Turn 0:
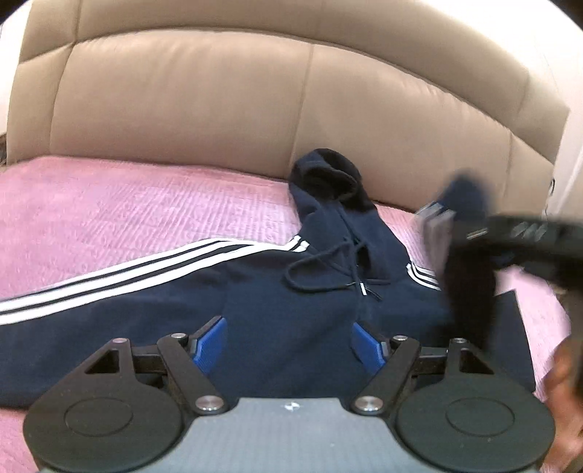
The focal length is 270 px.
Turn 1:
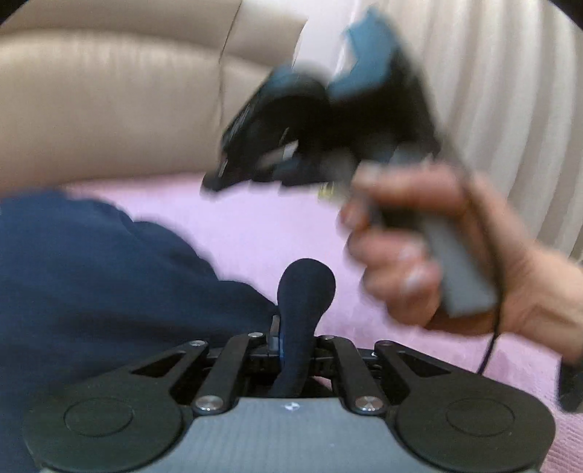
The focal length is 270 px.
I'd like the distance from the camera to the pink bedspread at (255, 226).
47.3 centimetres
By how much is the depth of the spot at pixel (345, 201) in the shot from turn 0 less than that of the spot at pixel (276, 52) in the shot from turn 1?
15.9 centimetres
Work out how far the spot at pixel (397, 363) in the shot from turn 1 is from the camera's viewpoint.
7.7 centimetres
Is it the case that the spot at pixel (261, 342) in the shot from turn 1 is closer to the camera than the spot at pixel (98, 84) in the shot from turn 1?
yes
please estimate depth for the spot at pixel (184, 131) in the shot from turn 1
59.8 centimetres
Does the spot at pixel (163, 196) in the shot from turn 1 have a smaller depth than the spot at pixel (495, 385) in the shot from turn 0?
no
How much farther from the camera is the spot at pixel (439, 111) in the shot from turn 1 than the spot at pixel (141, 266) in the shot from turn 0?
54.6 centimetres
